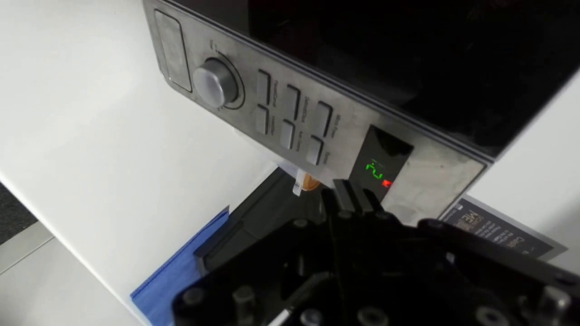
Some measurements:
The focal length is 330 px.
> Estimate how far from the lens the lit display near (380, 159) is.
About 18.3 centimeters
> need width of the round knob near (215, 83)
About 3.1 centimeters
